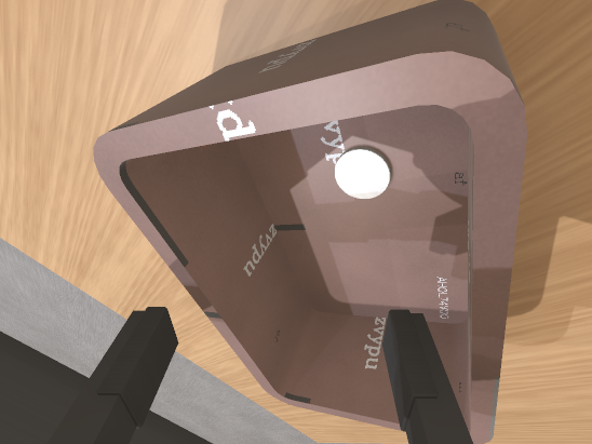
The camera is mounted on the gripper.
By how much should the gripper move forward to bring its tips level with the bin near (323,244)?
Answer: 4.4cm
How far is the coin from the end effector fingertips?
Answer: 5.7cm
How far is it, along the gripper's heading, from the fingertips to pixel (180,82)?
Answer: 5.3cm
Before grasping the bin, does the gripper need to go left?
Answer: No
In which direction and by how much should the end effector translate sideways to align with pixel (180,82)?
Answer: 3.6cm left
